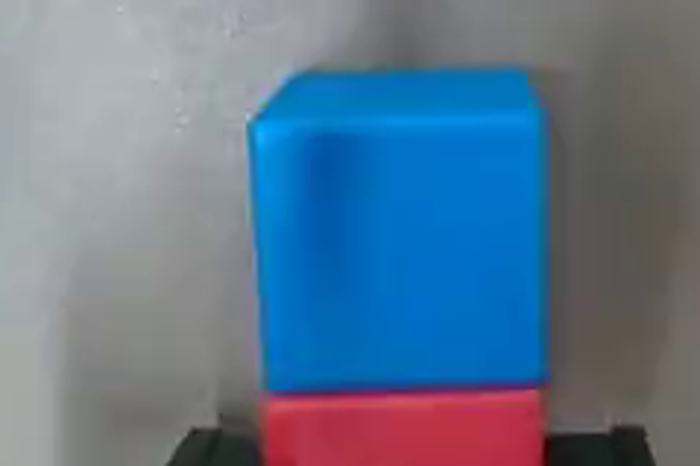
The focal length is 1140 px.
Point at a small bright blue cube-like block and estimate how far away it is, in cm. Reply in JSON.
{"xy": [399, 180], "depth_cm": 13.0}
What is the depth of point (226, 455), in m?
0.138
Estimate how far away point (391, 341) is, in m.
0.132
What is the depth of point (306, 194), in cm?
12.9
